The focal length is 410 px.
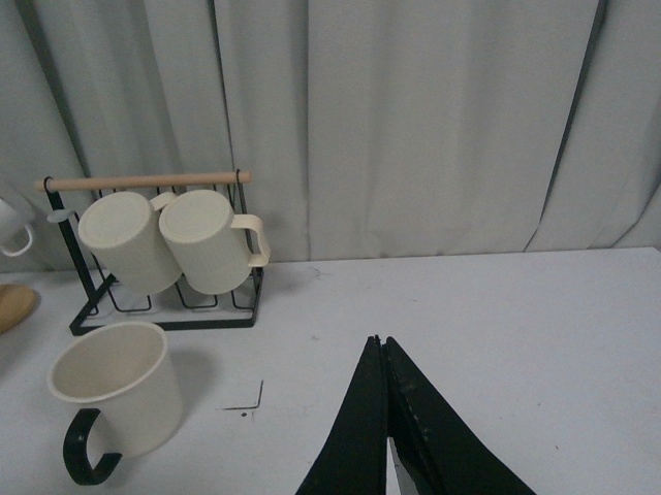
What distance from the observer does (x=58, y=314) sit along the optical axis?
21.54 inches

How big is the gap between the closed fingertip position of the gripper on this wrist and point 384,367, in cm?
1.6

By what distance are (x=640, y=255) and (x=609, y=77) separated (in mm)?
308

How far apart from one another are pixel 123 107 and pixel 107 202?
0.408 feet

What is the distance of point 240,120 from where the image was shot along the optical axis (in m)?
0.486

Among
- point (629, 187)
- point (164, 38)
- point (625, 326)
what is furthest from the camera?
point (629, 187)

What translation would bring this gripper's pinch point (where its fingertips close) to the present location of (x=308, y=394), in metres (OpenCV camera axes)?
(-0.031, 0.123, 0.318)

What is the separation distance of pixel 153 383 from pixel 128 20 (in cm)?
37.6

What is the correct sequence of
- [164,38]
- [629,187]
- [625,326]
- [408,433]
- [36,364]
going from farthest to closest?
1. [629,187]
2. [625,326]
3. [36,364]
4. [164,38]
5. [408,433]

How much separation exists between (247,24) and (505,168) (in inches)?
14.21

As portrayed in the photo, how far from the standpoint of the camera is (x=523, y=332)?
0.492 m

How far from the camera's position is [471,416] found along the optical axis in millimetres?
392

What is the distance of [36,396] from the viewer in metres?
0.425

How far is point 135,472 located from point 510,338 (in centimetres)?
41.2

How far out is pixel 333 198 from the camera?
561 millimetres

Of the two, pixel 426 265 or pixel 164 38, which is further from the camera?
pixel 426 265

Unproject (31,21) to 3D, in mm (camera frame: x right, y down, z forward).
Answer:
(-326, -252, 444)

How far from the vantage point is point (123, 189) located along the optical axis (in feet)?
1.619

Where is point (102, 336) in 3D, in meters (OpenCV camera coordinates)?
(-0.212, 0.078, 0.379)

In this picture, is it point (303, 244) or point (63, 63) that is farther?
point (303, 244)

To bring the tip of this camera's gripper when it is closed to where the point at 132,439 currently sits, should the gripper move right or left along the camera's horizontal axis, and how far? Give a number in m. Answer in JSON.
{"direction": "left", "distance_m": 0.176}

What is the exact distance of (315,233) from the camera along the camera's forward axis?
604mm

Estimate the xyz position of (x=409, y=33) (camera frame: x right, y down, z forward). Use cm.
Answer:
(8.5, -23.8, 44.4)

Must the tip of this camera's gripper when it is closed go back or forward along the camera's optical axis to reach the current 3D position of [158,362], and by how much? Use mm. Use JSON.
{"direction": "forward", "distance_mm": 242}

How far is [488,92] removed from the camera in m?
0.482

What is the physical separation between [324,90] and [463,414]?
37.5 cm
